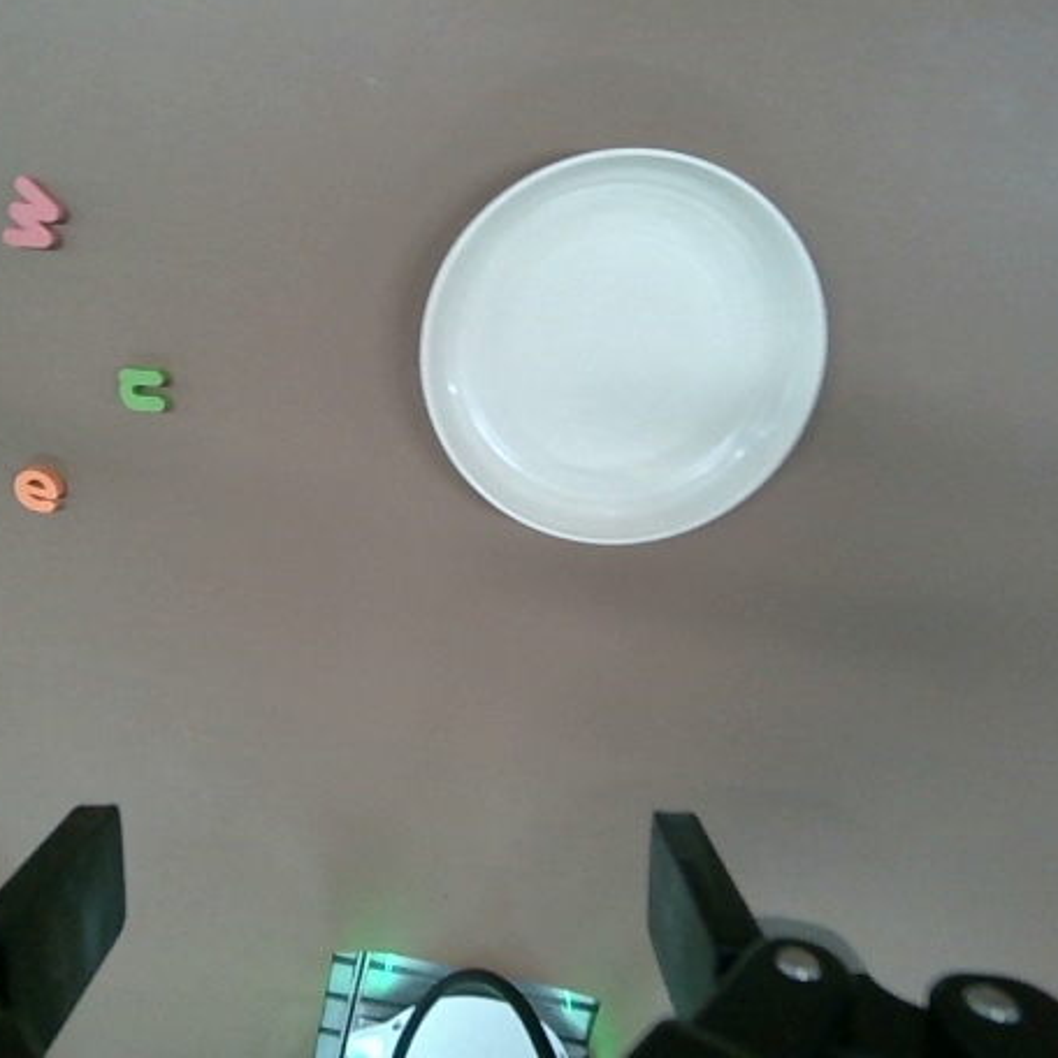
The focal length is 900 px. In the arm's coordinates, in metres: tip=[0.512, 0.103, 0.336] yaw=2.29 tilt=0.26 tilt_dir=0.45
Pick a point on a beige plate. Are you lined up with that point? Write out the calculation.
Beige plate: pixel (627, 344)
Spot straight below the gripper: (470, 393)
Gap right in the image ~ 0.081 m
Gap up in the image ~ 0.025 m
Image right, in the arm's axes = (cos(yaw), sin(yaw)) = (cos(2.29), sin(2.29)) = (-0.659, 0.752)
Image up, in the arm's axes = (-sin(yaw), cos(yaw)) = (-0.752, -0.659)
Move = gap right * image right + gap up * image up = 0.081 * (-0.659, 0.752) + 0.025 * (-0.752, -0.659) = (-0.072, 0.044) m
Goal = tip + move = (0.512, 0.103) + (-0.072, 0.044) = (0.440, 0.147) m
Distance to move = sqrt((-0.072)**2 + 0.044**2) = 0.084 m
Lined up (within 0.02 m)? 0.084 >= 0.02, so no
